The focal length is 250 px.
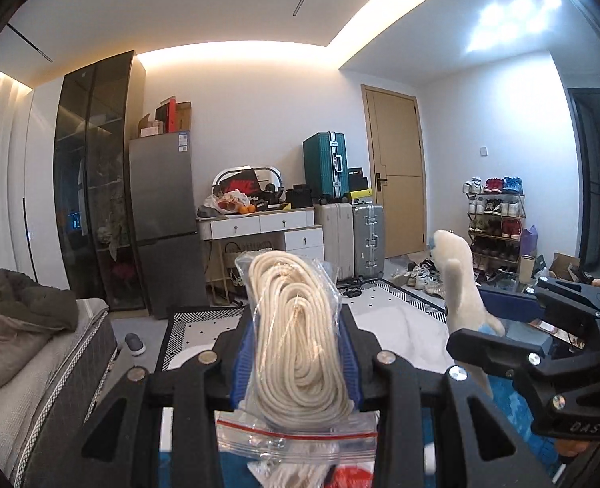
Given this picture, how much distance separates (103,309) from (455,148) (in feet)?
11.278

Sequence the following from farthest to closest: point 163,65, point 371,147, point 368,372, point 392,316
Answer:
1. point 371,147
2. point 163,65
3. point 392,316
4. point 368,372

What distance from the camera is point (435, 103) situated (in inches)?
95.82

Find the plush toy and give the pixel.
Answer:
(459, 277)

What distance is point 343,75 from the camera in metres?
2.240

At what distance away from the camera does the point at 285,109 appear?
2129 mm

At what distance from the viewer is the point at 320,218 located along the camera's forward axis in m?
2.036

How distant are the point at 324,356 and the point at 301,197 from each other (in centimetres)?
194.1

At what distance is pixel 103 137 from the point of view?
1.300 meters

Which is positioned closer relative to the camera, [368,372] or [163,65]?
[368,372]

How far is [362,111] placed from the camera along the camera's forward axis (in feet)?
7.846

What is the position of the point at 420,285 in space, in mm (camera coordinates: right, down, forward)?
(1018, 349, 1892)

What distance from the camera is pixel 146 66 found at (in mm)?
1564

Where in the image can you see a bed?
(34, 364)

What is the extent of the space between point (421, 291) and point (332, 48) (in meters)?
2.561

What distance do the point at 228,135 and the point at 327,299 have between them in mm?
2238

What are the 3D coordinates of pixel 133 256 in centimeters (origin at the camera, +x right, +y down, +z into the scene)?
(-123.2, 9.1, 152.7)

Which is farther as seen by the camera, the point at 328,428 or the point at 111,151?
the point at 111,151

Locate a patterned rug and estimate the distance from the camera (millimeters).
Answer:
(379, 301), 1792 millimeters

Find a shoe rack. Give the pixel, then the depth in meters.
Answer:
[495,221], 1.902 meters

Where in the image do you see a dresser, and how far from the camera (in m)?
(267,229), 1.877 m

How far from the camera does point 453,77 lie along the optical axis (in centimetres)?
202.4
